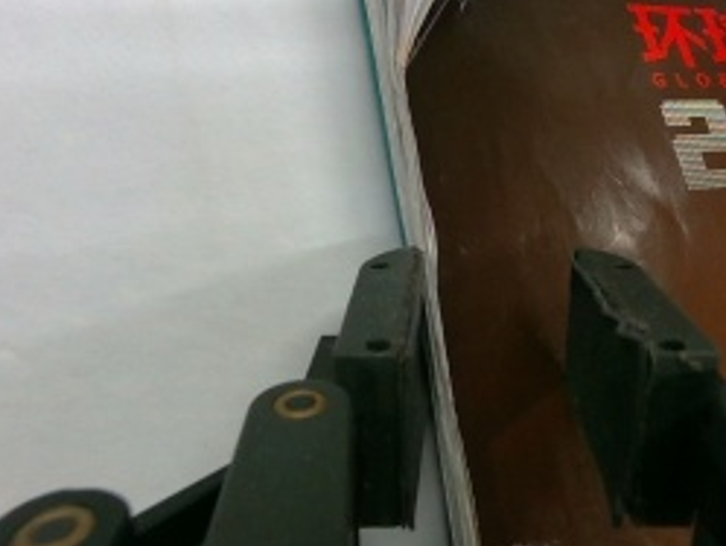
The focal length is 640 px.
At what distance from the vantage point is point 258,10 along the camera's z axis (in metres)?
0.137

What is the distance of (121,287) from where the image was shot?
4.51 inches

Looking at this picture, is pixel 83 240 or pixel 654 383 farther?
pixel 83 240

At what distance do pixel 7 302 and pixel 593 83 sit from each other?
0.381 ft

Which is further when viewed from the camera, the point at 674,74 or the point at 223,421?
the point at 674,74

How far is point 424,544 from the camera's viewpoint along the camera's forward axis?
0.092 m

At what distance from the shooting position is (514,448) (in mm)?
93

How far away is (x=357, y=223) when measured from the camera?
0.124 m

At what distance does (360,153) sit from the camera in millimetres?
125

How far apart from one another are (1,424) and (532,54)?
115mm

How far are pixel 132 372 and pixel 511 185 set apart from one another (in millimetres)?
72

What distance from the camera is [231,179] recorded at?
124mm

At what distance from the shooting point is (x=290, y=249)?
0.399 ft

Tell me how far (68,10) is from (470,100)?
80 mm

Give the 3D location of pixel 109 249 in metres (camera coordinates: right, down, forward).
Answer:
(-0.043, -0.004, 0.116)

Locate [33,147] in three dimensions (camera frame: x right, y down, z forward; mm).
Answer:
(-58, -22, 119)

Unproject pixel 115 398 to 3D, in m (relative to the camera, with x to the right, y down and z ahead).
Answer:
(-0.040, 0.020, 0.109)

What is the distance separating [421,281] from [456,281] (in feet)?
0.033

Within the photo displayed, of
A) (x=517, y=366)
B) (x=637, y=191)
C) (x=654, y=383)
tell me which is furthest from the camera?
(x=637, y=191)

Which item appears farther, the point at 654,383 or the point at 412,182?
the point at 412,182

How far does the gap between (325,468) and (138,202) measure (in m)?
0.076

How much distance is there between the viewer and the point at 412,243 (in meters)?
0.102

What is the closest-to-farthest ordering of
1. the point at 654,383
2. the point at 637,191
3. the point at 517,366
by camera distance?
1. the point at 654,383
2. the point at 517,366
3. the point at 637,191
